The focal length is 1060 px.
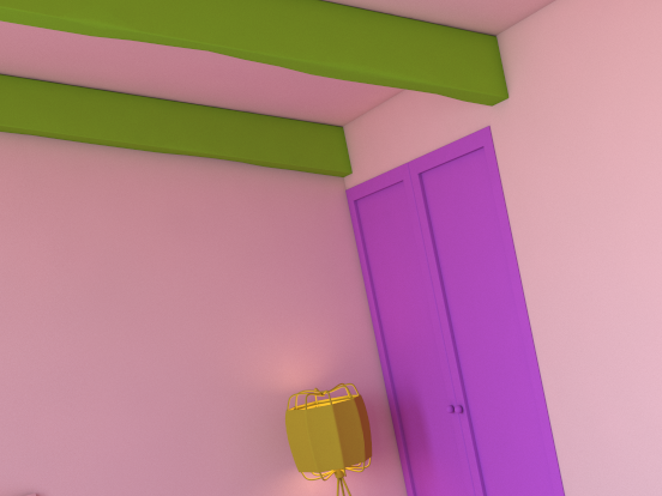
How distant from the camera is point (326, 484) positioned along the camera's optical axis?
20.0 feet

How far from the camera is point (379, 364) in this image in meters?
6.31

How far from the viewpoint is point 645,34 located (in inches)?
150

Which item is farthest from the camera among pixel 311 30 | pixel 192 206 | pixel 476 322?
pixel 192 206

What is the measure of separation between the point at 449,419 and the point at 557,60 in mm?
2193

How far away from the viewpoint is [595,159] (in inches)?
165

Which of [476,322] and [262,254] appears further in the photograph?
[262,254]

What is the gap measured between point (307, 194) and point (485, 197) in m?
1.54

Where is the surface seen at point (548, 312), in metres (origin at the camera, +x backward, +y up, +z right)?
(-4.64, -0.28, 0.96)

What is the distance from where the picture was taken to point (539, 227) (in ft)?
15.1

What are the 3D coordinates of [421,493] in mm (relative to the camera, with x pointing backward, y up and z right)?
(-6141, -1433, 529)

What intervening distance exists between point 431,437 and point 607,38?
270cm

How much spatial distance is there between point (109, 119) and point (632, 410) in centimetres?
314

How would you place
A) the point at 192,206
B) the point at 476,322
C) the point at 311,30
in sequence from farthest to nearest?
the point at 192,206 → the point at 476,322 → the point at 311,30

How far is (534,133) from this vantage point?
4529 mm

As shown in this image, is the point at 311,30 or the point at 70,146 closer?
the point at 311,30

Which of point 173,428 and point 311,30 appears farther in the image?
point 173,428

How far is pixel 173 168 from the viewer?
599 centimetres

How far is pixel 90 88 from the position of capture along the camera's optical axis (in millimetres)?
5749

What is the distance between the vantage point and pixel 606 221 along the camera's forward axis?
164 inches

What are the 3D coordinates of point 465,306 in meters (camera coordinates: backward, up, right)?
(-5.32, -0.29, 0.68)

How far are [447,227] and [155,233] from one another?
1.65 meters

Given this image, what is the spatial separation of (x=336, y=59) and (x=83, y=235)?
2.06m
